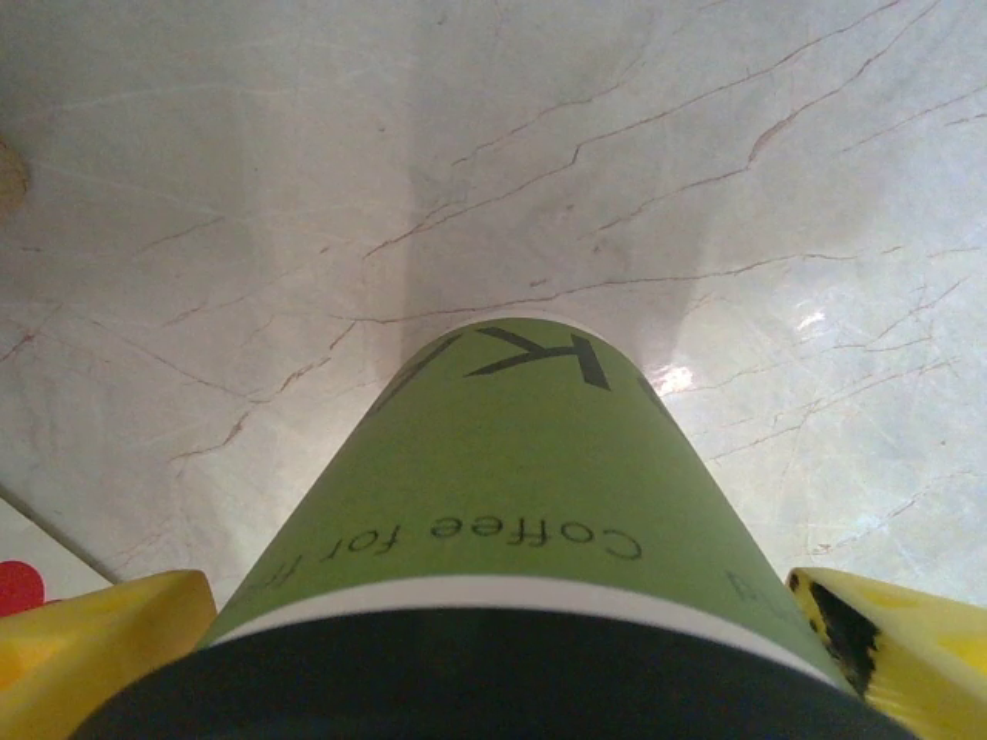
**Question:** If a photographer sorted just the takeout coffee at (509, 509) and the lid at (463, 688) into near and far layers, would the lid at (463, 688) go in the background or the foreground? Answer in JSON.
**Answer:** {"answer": "the foreground"}

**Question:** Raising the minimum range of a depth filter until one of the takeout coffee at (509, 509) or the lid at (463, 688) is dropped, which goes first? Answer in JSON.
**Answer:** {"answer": "the lid"}

